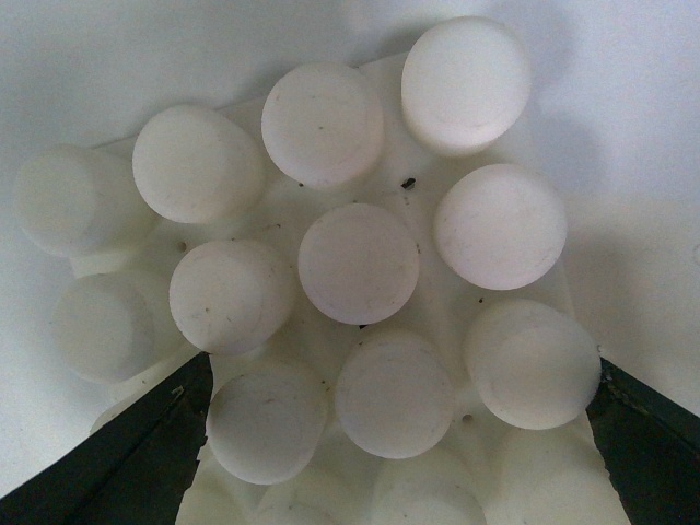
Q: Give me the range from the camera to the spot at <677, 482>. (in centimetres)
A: 7.3
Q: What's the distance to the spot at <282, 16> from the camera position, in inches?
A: 4.4
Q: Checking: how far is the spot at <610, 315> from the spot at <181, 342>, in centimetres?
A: 10.8
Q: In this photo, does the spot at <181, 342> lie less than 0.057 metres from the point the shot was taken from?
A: no
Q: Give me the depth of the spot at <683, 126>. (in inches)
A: 4.0
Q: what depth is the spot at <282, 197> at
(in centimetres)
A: 10.6
